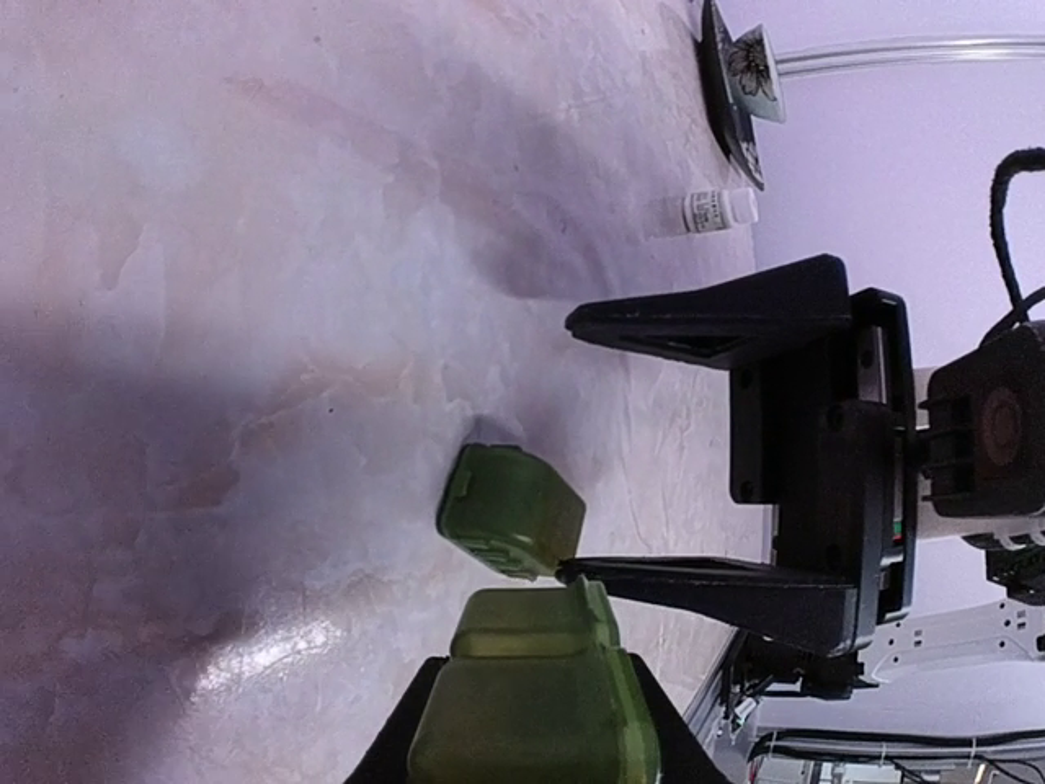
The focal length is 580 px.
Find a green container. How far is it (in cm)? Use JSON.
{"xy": [510, 510], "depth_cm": 15.0}
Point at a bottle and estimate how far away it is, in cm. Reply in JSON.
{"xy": [709, 211], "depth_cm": 37.6}
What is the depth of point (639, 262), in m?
0.297
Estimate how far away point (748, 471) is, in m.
0.185
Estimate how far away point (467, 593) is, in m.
0.160
